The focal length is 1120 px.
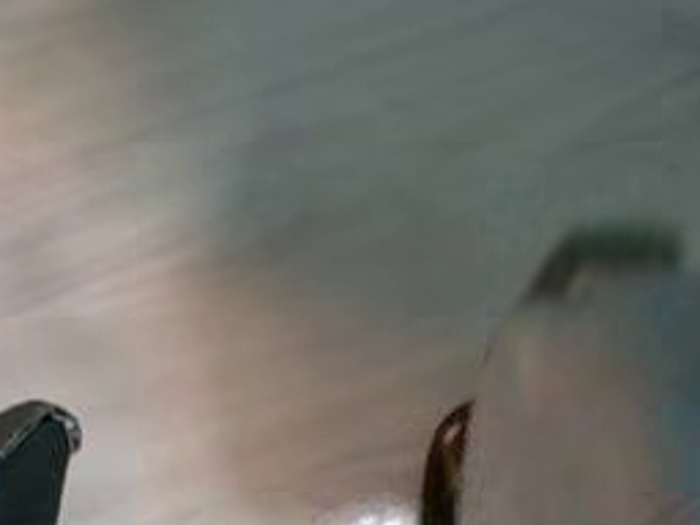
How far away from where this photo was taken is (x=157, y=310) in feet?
1.786

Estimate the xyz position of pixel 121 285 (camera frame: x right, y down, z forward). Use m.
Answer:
(-0.112, 0.012, 0.544)

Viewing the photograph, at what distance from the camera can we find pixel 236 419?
54.7 centimetres

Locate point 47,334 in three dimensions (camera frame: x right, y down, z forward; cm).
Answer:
(-14.8, 3.6, 54.3)

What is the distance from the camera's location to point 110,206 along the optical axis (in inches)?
21.40

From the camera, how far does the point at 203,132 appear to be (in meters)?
0.545

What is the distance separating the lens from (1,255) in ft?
1.779

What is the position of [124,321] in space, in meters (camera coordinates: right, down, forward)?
(-0.110, 0.029, 0.544)

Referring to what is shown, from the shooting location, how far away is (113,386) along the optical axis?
1.787 ft

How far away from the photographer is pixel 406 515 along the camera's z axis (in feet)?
1.811

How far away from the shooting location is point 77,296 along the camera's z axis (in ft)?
1.782

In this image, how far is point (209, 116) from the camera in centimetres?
54.5
